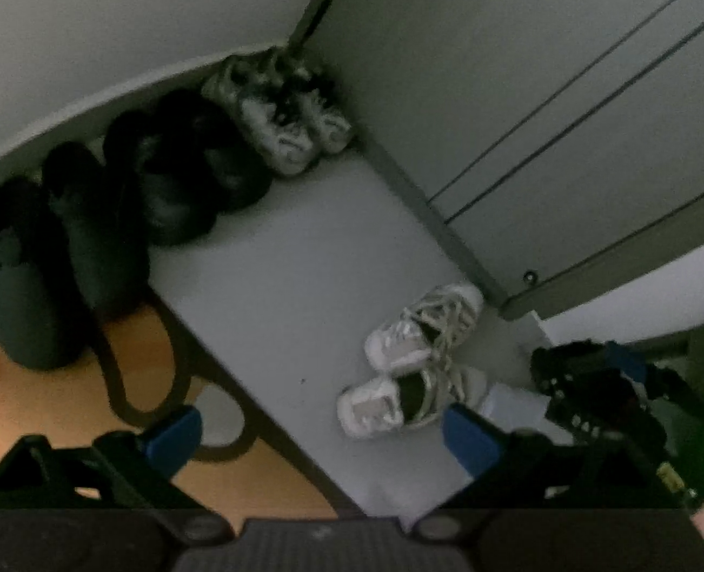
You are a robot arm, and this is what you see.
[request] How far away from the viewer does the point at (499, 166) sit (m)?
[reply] 0.66 meters
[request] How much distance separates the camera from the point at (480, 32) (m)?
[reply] 0.55 meters
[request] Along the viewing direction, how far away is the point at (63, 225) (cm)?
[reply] 37 centimeters
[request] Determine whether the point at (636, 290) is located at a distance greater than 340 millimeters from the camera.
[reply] yes
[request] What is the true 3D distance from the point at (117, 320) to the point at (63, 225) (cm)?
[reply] 14 centimeters
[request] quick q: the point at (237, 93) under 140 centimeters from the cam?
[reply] yes
